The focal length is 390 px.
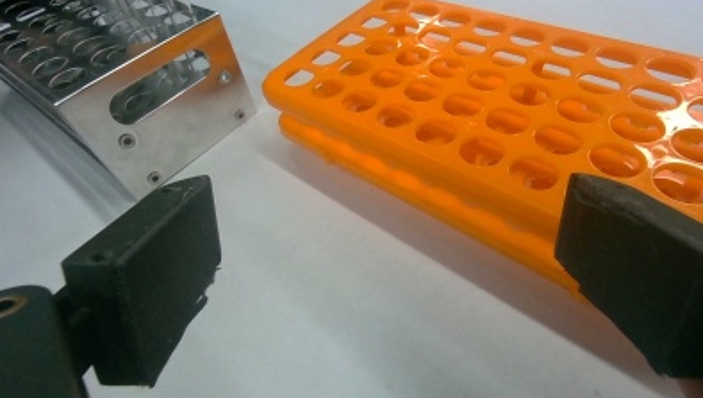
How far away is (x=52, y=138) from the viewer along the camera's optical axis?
29.8 centimetres

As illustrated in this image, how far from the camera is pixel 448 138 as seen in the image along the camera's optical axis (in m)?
0.172

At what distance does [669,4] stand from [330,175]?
11.64 inches

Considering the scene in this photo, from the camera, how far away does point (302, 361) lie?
164 millimetres

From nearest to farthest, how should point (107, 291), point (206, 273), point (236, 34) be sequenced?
point (107, 291) < point (206, 273) < point (236, 34)

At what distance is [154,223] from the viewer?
0.239 ft

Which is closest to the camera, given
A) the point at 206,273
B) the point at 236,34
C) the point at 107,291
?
the point at 107,291

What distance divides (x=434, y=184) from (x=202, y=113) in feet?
0.526

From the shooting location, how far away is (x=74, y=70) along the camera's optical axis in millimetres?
206

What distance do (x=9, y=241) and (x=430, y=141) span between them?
0.254 meters

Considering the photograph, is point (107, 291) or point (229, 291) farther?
point (229, 291)

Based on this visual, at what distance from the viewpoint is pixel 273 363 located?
16.5 cm

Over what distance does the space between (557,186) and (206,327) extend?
163 millimetres

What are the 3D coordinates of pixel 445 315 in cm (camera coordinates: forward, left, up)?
(16.7, -4.1, -5.0)

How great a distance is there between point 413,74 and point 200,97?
133 mm

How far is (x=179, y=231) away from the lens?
3.10 inches

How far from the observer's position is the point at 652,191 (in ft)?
0.442

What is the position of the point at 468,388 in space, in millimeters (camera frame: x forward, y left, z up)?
(148, -45, -73)

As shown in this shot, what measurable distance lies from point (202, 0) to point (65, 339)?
454 millimetres

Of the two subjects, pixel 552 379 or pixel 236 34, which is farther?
pixel 236 34

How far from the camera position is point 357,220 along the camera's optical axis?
0.678 feet

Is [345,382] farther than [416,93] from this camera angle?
No

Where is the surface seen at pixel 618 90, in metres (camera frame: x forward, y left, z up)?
(0.173, -0.122, 0.050)
